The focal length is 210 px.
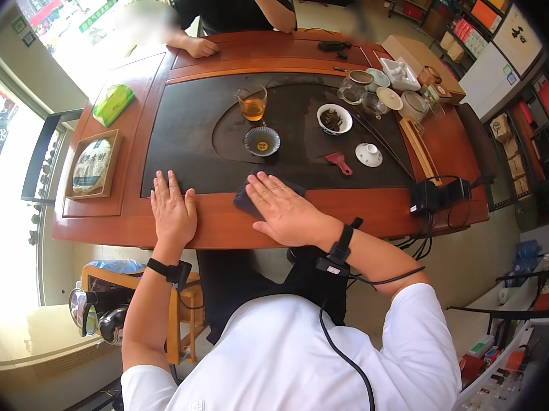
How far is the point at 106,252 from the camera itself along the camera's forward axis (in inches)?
40.96

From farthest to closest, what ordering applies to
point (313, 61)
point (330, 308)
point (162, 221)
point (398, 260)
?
1. point (313, 61)
2. point (330, 308)
3. point (162, 221)
4. point (398, 260)

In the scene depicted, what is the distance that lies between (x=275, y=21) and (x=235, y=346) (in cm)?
100.3

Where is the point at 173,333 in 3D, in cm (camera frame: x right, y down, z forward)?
(-29.6, 38.7, 49.5)

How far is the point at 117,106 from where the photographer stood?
49.4 cm

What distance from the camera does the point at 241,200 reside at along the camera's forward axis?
0.456 metres

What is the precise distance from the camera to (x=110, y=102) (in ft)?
1.559

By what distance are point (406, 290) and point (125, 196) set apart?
0.667 meters

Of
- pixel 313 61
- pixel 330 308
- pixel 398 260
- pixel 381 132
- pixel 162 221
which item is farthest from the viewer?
pixel 313 61

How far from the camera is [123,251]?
1.084 m

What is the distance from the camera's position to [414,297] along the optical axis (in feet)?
0.874

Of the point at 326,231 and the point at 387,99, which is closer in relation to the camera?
the point at 326,231

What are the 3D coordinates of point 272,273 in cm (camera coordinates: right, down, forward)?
(-0.9, 37.1, 110.2)

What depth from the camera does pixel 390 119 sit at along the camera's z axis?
55.4cm

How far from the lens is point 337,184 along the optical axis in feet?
1.595

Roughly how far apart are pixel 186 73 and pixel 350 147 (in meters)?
0.591

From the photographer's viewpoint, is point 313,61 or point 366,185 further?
point 313,61

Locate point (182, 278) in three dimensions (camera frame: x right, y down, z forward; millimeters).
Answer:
(-200, 160, 411)

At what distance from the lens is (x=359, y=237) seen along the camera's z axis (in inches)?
14.39

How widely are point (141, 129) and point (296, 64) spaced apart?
1.824ft

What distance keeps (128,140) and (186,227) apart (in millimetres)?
371

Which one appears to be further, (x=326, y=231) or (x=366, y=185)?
(x=366, y=185)

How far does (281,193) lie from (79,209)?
23.45 inches
